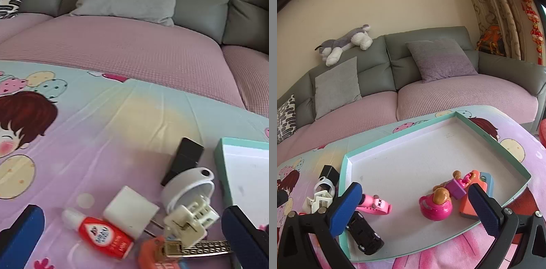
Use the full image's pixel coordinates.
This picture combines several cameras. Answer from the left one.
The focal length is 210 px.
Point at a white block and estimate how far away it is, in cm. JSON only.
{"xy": [131, 215], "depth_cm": 19.3}
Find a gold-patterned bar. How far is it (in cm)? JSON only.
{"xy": [200, 247], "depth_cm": 16.6}
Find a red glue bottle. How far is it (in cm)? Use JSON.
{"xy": [105, 237], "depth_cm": 18.1}
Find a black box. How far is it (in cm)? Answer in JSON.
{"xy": [182, 160], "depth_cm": 22.6}
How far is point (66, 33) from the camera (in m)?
0.543
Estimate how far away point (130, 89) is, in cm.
36.0
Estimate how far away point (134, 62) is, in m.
0.449
